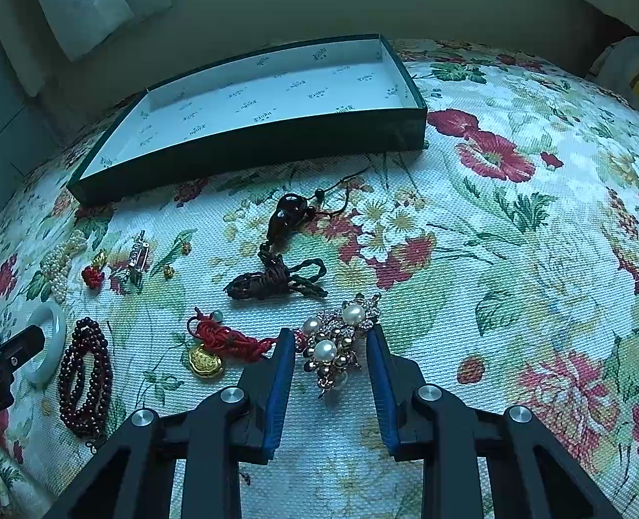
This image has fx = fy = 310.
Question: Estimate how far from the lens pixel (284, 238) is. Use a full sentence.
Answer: Relative to the camera, pixel (284, 238) sits at a depth of 0.175 metres.

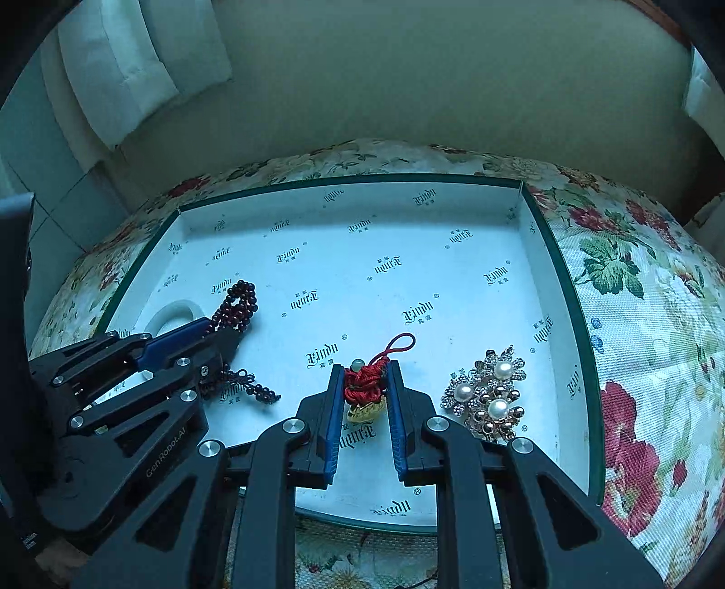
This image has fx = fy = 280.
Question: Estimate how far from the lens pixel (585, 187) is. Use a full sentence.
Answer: Relative to the camera, pixel (585, 187) sits at a depth of 0.253 metres.

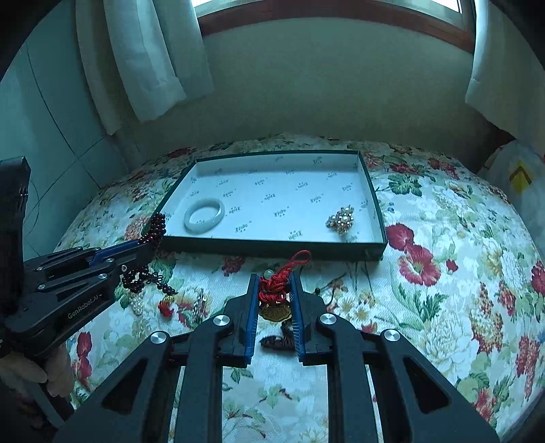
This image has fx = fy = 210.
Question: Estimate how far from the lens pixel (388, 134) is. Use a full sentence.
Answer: Relative to the camera, pixel (388, 134) sits at a depth of 0.501 metres.

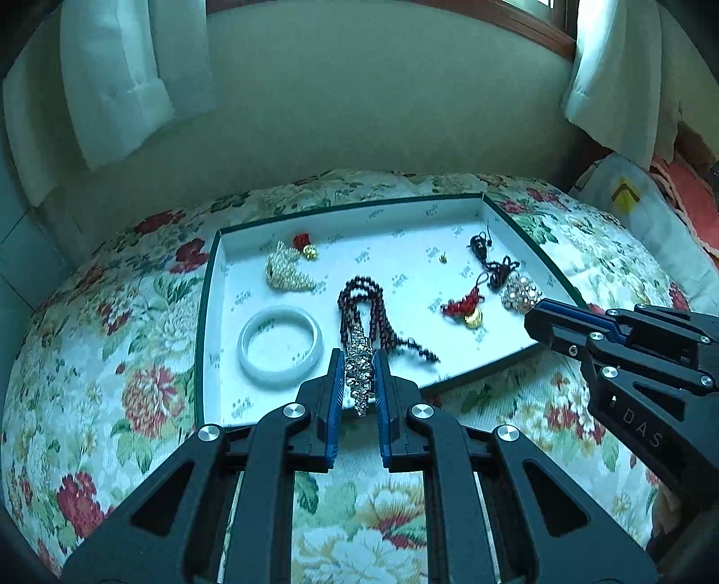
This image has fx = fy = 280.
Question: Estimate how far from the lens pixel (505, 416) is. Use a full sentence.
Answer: Relative to the camera, pixel (505, 416) sits at a depth of 0.171 metres.

